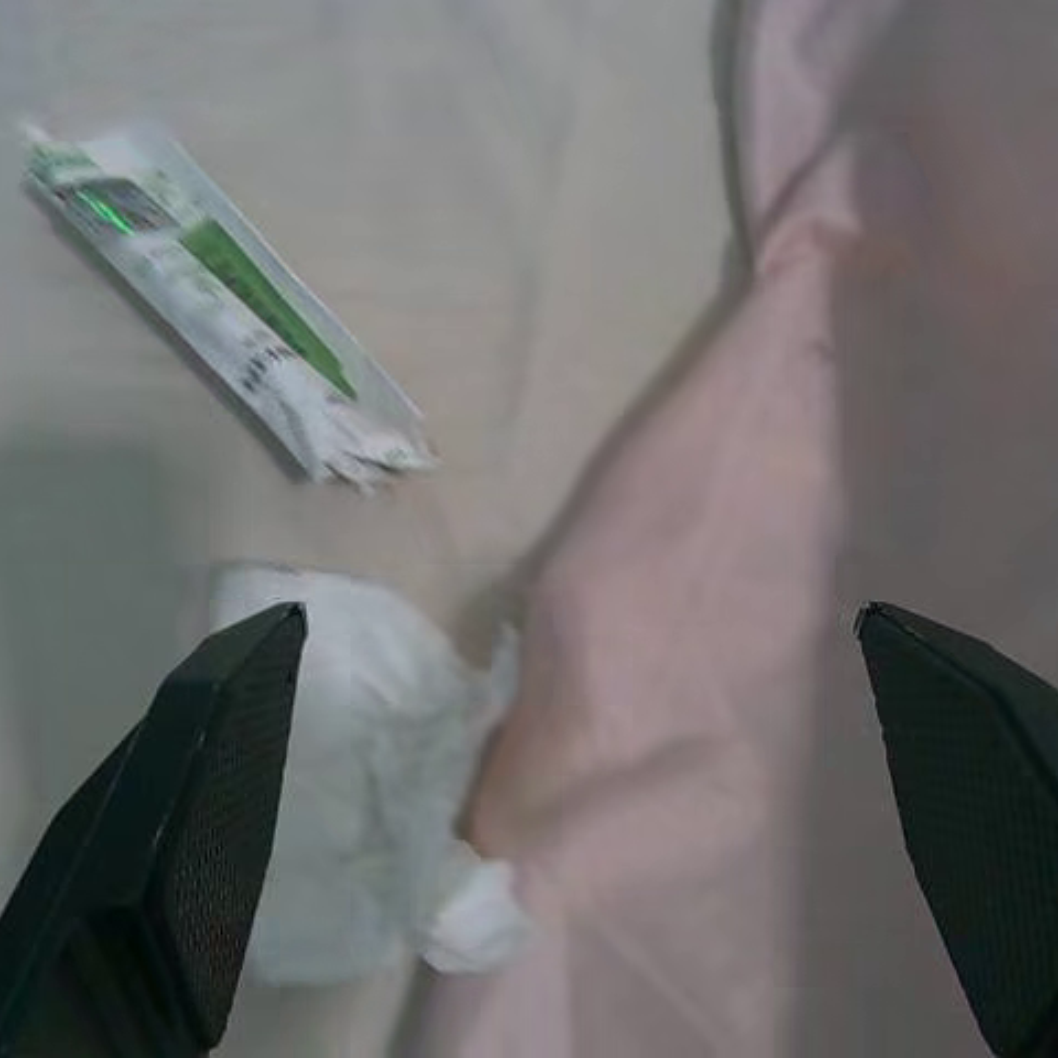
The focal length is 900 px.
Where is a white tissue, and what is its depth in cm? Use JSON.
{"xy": [371, 880], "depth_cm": 17.2}
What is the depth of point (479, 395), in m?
0.236
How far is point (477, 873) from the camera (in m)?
0.172
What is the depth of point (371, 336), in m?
0.240
